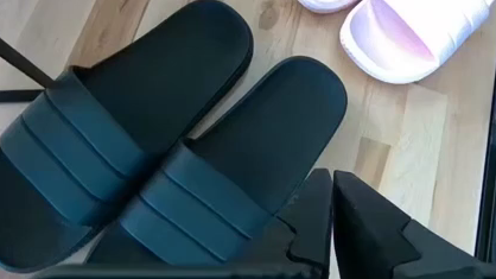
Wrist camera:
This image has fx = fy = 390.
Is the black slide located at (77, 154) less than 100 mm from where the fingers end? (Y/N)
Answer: N
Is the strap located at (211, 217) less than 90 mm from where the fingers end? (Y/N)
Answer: N
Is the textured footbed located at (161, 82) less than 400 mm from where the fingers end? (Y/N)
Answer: Y
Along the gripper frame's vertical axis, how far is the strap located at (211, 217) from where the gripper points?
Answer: 98 mm down
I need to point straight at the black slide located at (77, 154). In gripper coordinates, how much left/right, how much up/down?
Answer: 163 mm to the left; 54 mm down
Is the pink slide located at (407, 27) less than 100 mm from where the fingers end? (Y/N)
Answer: N
